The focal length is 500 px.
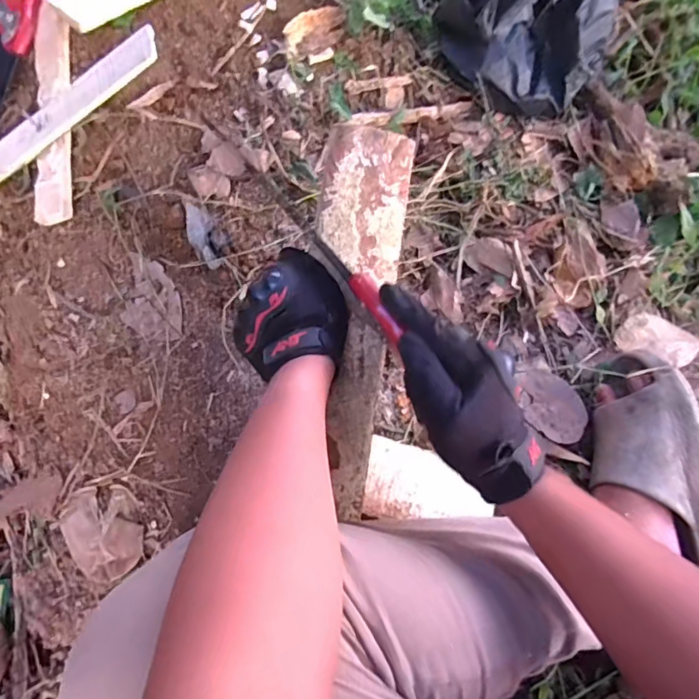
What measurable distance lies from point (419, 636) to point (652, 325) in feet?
1.70

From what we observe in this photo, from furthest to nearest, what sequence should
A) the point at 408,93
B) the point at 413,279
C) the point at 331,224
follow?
the point at 408,93 > the point at 413,279 > the point at 331,224

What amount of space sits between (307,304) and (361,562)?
20.7 cm

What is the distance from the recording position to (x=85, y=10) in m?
0.63

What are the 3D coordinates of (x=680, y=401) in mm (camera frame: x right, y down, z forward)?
(339, 53, 515)

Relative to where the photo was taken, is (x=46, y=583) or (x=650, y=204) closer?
(x=46, y=583)

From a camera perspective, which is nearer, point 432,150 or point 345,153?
point 345,153

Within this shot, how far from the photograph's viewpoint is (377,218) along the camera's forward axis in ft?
1.65

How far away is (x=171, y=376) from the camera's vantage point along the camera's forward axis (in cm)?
55.3

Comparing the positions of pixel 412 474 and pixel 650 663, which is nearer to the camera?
pixel 650 663

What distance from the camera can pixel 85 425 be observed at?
21.31 inches

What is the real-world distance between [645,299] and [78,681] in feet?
2.37

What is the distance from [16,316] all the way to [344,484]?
1.439ft

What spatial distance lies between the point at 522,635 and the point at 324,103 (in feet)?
2.08

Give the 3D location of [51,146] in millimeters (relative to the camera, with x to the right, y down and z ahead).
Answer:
(-358, -245, 606)

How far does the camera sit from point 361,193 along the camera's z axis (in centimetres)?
50.2

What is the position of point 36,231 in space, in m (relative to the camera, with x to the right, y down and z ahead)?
(-0.371, -0.140, 0.598)

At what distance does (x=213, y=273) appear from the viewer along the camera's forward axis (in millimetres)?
587

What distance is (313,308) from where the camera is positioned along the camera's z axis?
42.8cm

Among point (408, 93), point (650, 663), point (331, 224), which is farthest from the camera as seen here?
point (408, 93)

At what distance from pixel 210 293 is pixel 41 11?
16.89 inches

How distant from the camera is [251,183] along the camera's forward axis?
0.63 meters

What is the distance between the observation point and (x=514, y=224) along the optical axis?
68.5 centimetres
